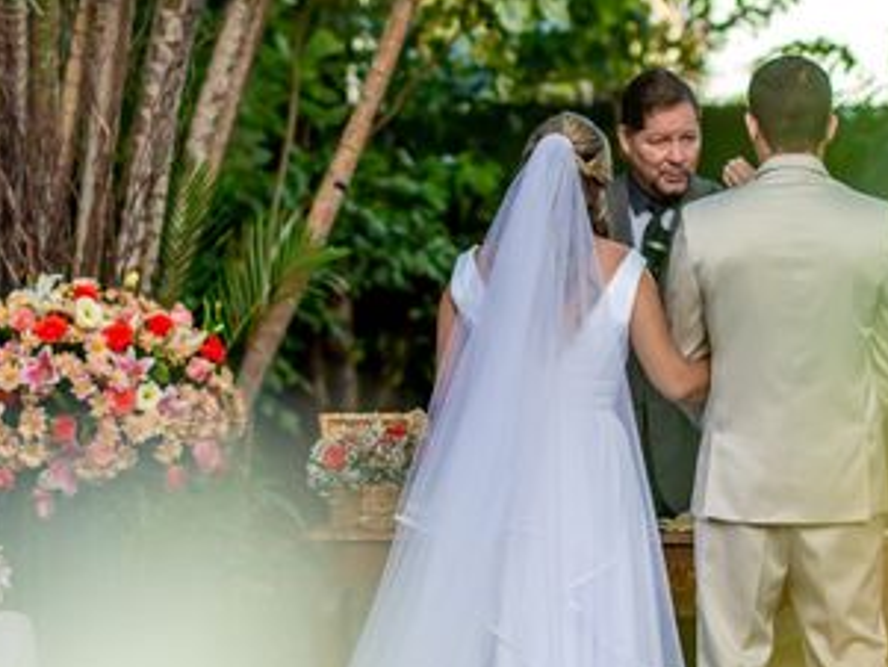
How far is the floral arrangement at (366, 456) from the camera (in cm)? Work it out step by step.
Edges: (309, 453), (417, 448)
True size ≈ 28.0 cm
Apparent size = √((417 − 309)² + (453 − 448)²) = 108 px
Focal length ≈ 3360 px
Distance = focal length × true size ÷ apparent size = 3360 × 28.0 ÷ 108 = 871.1 cm
